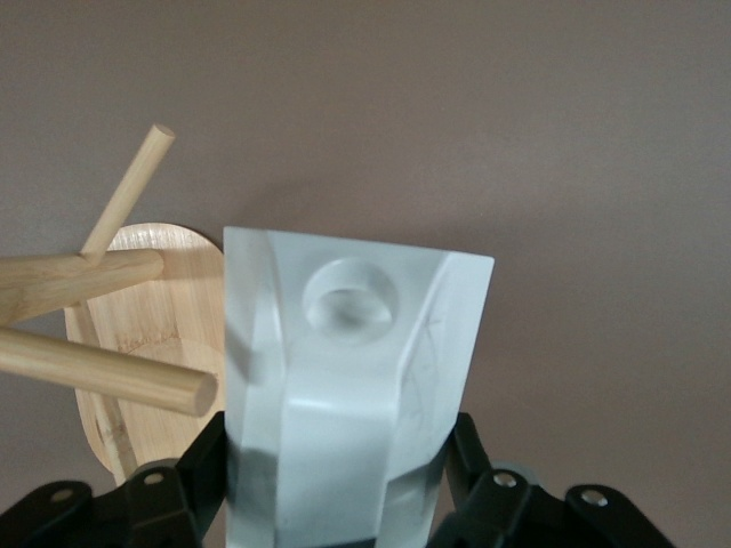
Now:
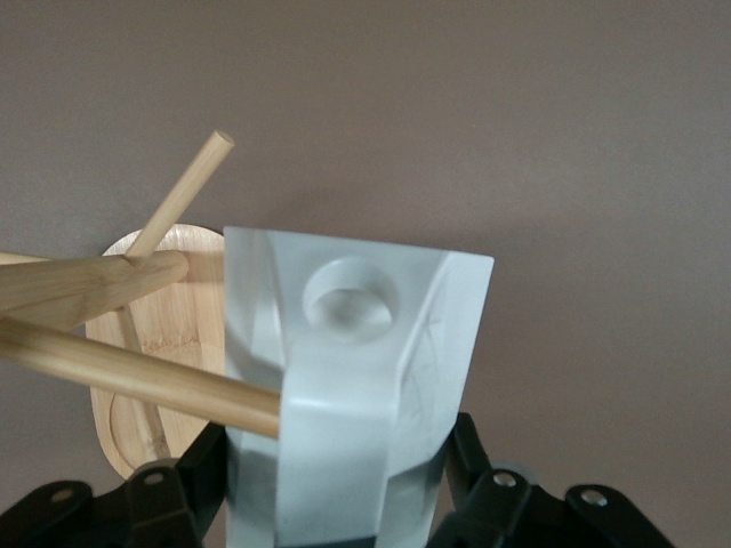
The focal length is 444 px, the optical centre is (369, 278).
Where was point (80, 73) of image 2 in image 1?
[45, 79]
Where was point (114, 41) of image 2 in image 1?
[77, 45]
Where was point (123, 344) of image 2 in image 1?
[81, 339]
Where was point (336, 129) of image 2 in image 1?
[304, 120]
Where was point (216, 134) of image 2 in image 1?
[154, 127]
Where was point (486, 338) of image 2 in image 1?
hidden
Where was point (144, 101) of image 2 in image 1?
[111, 103]
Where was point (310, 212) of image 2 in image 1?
[282, 205]
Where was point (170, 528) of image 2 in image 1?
on the gripper
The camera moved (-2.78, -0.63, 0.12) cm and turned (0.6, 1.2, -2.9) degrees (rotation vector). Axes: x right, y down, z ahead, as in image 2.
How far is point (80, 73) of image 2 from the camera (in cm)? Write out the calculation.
Match in image 1: (45, 79)
Lens distortion: small
Without the rotation = (45, 79) rotated by (-0.6, -1.2, 2.9) degrees = (43, 65)
Parallax in x = 43 - 80 = -37 px
Pixels from centre = 43 - 369 = -326 px
Depth = (focal length * move right - pixels from centre * move ahead) / parallax = (444 * (-2.78) - (-326) * 0.12) / (-37) = (-1234.32 - (-39.12)) / (-37) = -1195.2 / (-37) = 32.3 cm
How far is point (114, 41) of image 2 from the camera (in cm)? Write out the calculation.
Match in image 1: (77, 45)
Lens distortion: small
Without the rotation = (77, 45) rotated by (-0.6, -1.2, 2.9) degrees = (77, 33)
Parallax in x = 77 - 114 = -37 px
Pixels from centre = 77 - 369 = -292 px
Depth = (focal length * move right - pixels from centre * move ahead) / parallax = (444 * (-2.78) - (-292) * 0.12) / (-37) = (-1234.32 - (-35.04)) / (-37) = -1199.28 / (-37) = 32.4 cm
